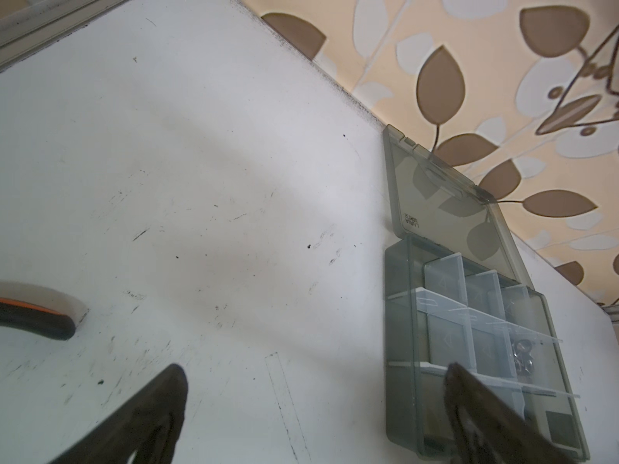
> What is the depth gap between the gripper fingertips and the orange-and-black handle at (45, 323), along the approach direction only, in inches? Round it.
2 in
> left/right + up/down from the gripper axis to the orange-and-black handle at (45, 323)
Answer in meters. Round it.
Left 0.16 m, down 0.03 m
